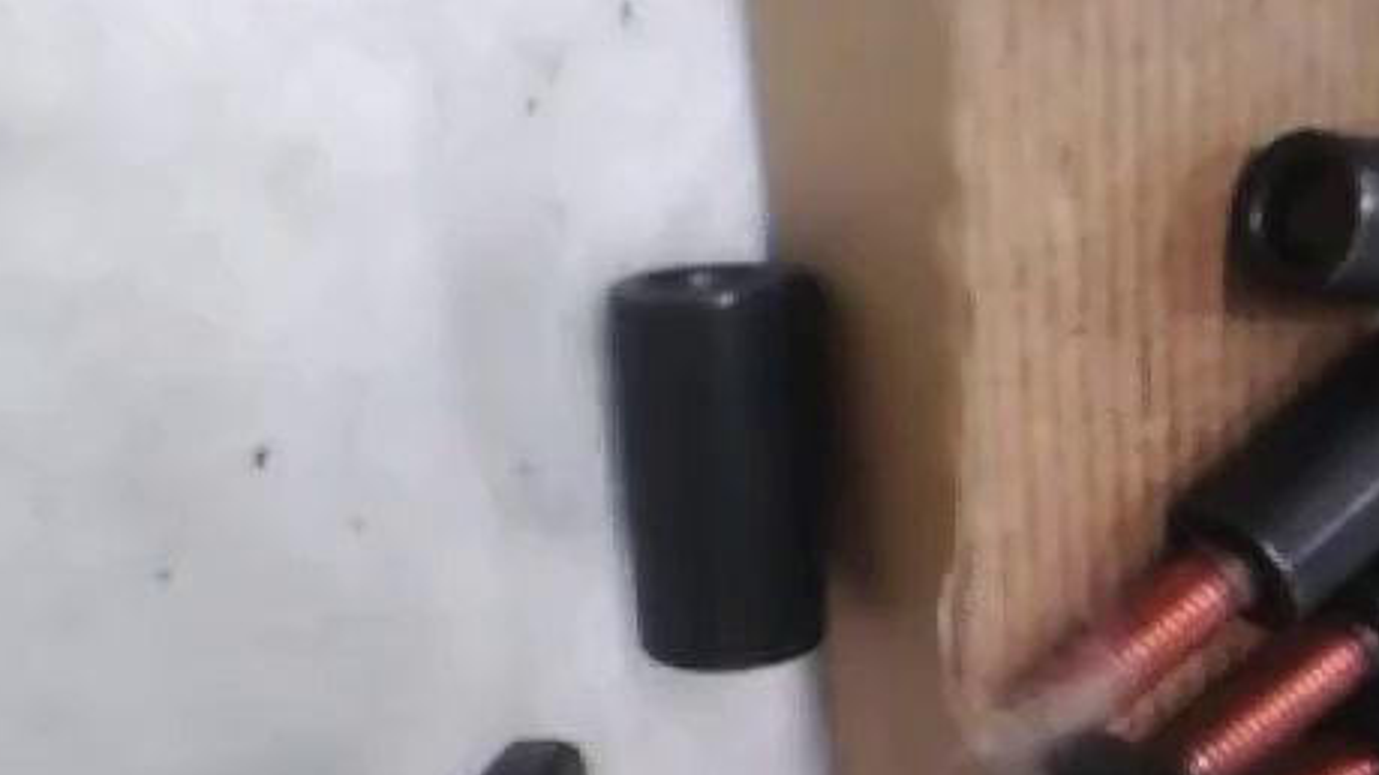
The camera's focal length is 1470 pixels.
How far does the loose black sleeve seen at column 719, row 464 lie from the point of view of this shot?
132 millimeters

To pick up the loose black sleeve seen at column 719, row 464, how wide is it across?
21 millimeters

Measure longest side of the loose black sleeve seen at column 719, row 464.
37 millimeters

